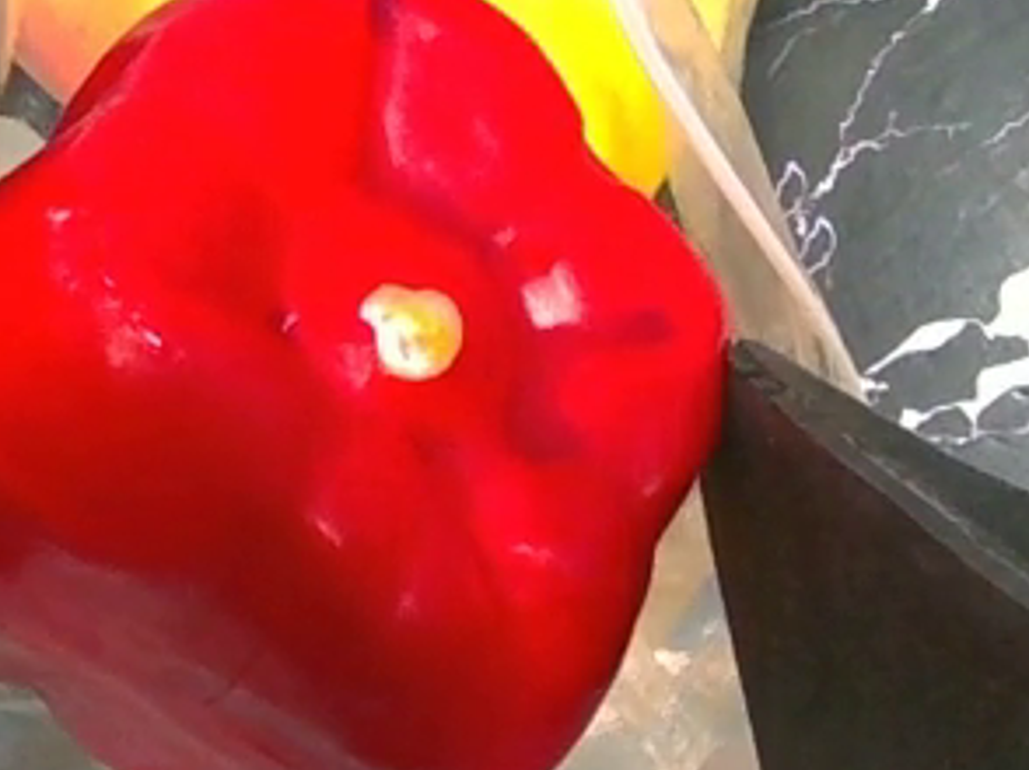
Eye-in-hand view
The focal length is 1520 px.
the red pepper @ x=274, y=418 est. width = 2.4 inches
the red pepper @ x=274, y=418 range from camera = 4.3 inches
